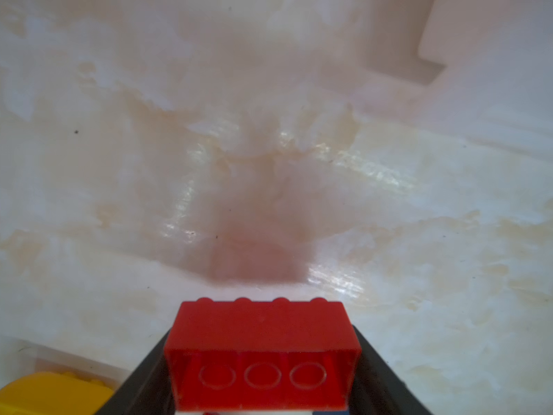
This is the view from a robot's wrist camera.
[request] Which sits further from the lens, the point at (x=210, y=242) or the point at (x=299, y=371)?
[reply] In terms of distance to the camera, between the point at (x=299, y=371) and the point at (x=210, y=242) the larger belongs to the point at (x=210, y=242).
[request] Which sits further from the lens, the point at (x=59, y=113) or the point at (x=44, y=276)?
[reply] In terms of distance to the camera, between the point at (x=44, y=276) and the point at (x=59, y=113) the larger belongs to the point at (x=44, y=276).
[request] Can you estimate how far the point at (x=210, y=242) is from the point at (x=299, y=371)?
[reply] The Euclidean distance from the point at (x=299, y=371) to the point at (x=210, y=242) measures 65mm.
[request] So how far away from us is the point at (x=378, y=264) in this picture?
[reply] The distance from the camera to the point at (x=378, y=264) is 125mm.
[request] How much is the distance from the point at (x=378, y=264) to the point at (x=44, y=276)?
[reply] Between the point at (x=378, y=264) and the point at (x=44, y=276), the distance is 175mm.
[request] Tell me the distance from the camera to the point at (x=346, y=197).
[reply] Seen from the camera, the point at (x=346, y=197) lies at a depth of 113mm.
